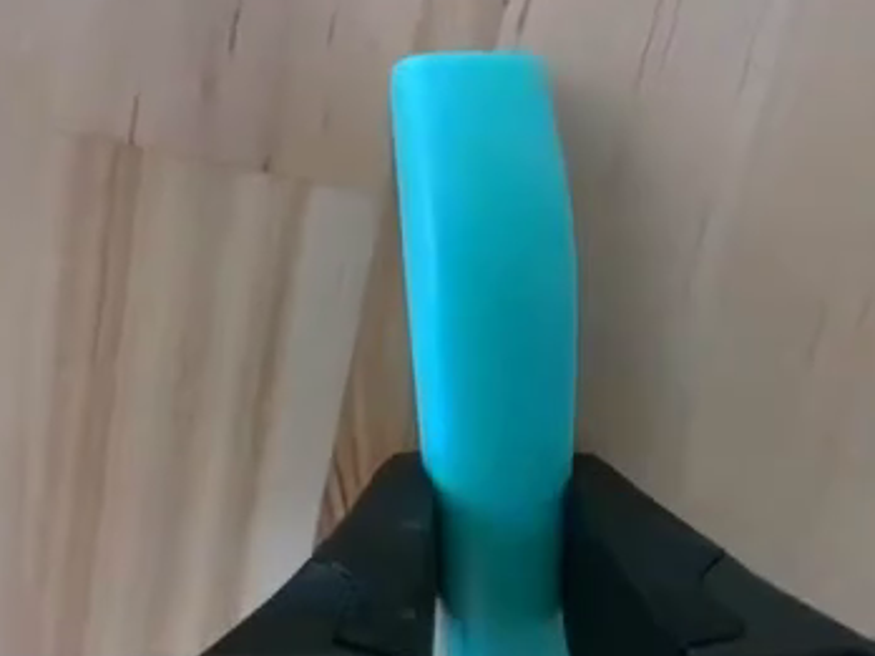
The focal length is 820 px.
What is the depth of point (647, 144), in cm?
9.3
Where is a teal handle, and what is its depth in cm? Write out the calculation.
Location: (489, 219)
Edge pixels: (420, 431), (571, 418)
Size in pixels = sqrt((571 - 420)^2 + (431 - 418)^2) = 152 px
Physical size: about 1.6 cm
Depth = focal length * physical size / size in pixels = 820 * 1.6 / 152 = 8.6 cm
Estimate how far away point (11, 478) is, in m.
0.104
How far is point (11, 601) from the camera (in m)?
0.108
